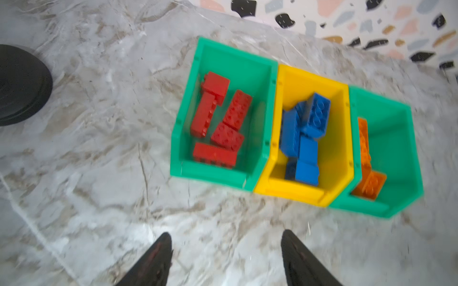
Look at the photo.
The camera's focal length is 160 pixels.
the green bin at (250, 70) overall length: 181 millimetres.
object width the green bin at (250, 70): 119 millimetres.
